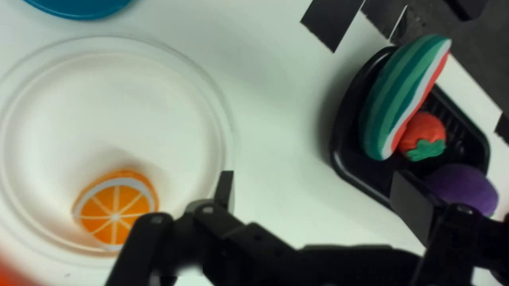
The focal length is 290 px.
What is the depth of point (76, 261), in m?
0.227
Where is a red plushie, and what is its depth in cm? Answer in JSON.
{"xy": [425, 129], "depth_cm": 31.5}
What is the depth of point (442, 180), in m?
0.343
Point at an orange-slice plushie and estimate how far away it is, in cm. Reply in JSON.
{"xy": [115, 211], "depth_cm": 19.5}
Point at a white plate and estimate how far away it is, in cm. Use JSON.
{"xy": [119, 91], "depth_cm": 23.1}
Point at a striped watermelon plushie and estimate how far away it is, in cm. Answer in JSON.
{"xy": [393, 99], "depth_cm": 26.6}
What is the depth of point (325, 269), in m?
0.078
